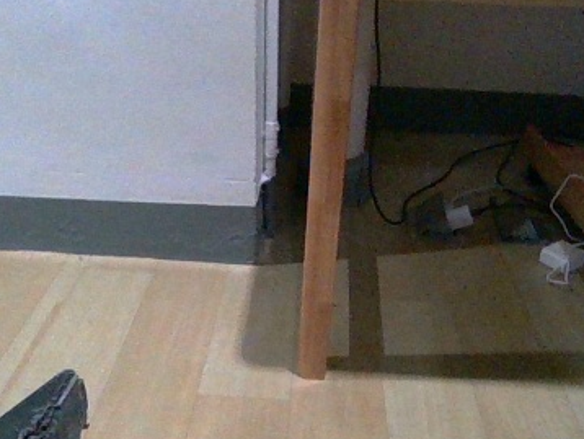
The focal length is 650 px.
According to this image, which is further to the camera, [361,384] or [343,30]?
[361,384]

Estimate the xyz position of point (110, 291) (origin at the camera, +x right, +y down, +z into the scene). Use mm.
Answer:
(-288, 114, 1024)

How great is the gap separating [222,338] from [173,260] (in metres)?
0.230

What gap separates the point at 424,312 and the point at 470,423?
232 millimetres

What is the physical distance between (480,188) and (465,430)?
2.277 feet

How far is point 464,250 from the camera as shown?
116.5 centimetres

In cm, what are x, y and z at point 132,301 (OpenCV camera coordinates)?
(-24.7, 12.7, 100.3)

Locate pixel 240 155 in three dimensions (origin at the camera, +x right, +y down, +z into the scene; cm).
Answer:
(-8.1, -9.9, 103.3)

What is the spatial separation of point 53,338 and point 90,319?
0.063 m

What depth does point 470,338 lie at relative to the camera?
94.8 cm

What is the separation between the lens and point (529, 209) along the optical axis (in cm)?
128.9

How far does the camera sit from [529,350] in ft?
3.051

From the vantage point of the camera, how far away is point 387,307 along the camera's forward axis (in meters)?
1.005

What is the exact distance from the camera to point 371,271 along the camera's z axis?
1.091 meters

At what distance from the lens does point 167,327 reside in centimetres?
94.8

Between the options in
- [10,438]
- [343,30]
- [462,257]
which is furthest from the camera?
[462,257]

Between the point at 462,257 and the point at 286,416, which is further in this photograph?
the point at 462,257

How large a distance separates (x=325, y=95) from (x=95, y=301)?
524mm

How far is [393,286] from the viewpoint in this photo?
105.9cm

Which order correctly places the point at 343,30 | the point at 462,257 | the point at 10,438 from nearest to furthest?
the point at 10,438 → the point at 343,30 → the point at 462,257

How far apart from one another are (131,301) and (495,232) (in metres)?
0.674

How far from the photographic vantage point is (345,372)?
874 mm
